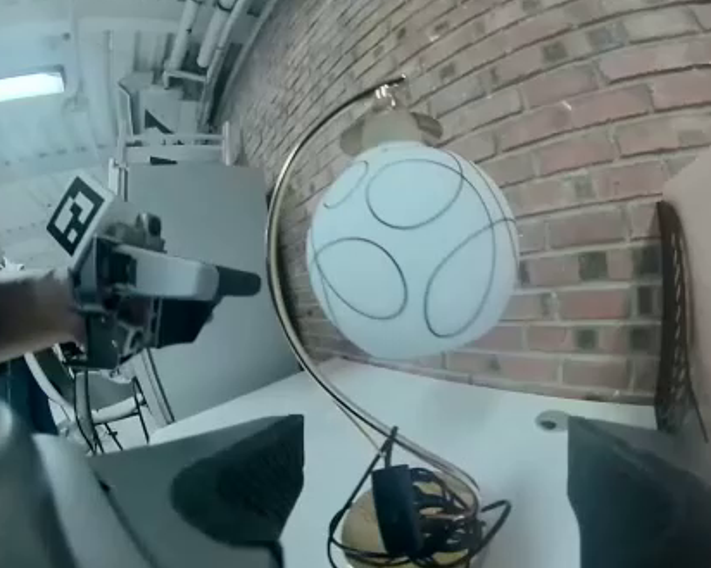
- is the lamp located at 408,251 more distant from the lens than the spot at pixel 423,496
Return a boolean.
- False
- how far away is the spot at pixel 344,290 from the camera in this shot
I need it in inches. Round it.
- 5 inches
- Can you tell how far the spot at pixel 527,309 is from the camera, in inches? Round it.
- 14 inches
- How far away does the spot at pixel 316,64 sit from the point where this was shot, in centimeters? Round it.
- 75 centimeters
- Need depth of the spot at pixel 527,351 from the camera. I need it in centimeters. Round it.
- 38 centimeters
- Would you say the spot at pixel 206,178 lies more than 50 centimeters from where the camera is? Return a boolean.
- True
